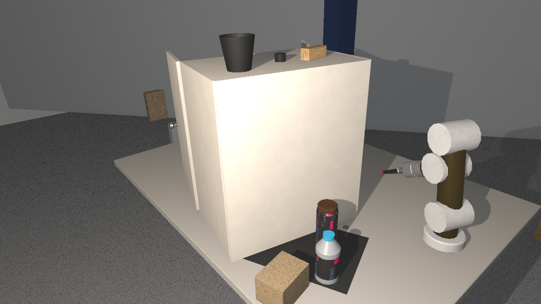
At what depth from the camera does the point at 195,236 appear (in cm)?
112.3

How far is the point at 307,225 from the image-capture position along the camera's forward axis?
109.8 centimetres

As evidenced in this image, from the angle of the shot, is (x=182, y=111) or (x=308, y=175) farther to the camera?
(x=182, y=111)

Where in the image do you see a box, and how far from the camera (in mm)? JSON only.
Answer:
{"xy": [282, 280], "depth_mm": 838}

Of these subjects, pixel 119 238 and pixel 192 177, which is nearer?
pixel 192 177

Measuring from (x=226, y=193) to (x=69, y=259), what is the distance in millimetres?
1609

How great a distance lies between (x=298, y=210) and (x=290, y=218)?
0.036 m

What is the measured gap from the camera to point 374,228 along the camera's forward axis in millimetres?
1130

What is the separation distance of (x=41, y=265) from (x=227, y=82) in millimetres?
1869

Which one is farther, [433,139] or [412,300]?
[433,139]

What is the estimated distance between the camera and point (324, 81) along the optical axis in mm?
928

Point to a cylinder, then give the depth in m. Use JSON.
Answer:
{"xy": [280, 57], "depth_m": 0.970}

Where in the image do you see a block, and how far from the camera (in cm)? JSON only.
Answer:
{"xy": [313, 52], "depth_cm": 98.3}

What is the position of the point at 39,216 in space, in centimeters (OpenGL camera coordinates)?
(-160.1, -45.0, -242.4)

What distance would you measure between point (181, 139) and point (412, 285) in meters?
0.884

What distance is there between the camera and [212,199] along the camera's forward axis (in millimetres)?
1042

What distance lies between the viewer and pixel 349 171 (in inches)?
43.17

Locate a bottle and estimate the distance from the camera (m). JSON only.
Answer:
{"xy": [327, 259], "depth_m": 0.887}

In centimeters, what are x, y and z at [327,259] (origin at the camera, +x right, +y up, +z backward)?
(14.5, -27.4, -88.8)

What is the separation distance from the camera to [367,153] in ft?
5.399

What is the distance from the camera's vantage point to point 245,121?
86.2 cm
